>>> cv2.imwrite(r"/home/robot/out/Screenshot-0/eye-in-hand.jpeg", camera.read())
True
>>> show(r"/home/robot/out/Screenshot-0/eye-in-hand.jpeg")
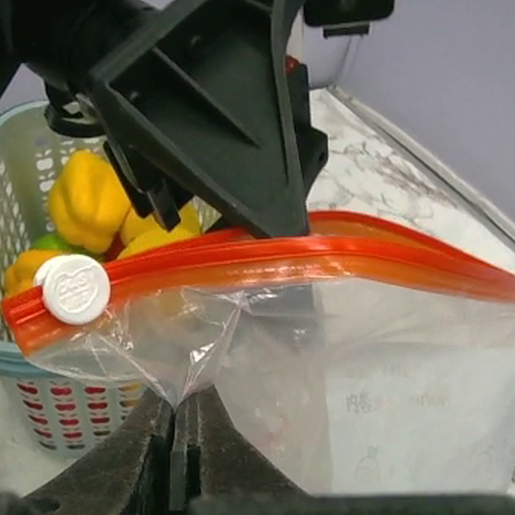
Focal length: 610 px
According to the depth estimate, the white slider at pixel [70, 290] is 13.5 cm from the camera.
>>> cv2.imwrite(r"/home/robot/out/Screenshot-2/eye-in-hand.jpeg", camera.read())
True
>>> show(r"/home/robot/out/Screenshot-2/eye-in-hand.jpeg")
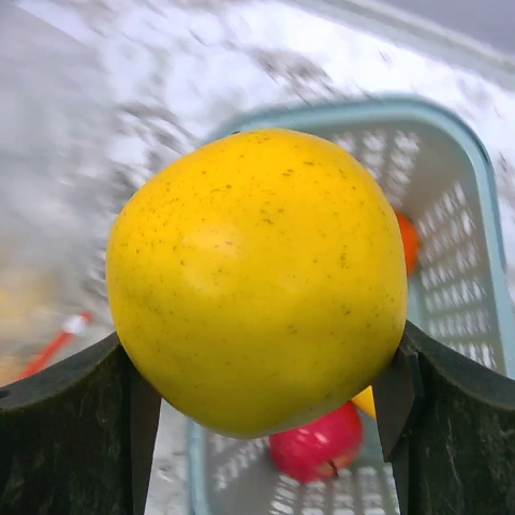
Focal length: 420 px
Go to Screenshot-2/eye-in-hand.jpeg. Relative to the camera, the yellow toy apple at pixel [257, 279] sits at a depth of 8.2 cm.
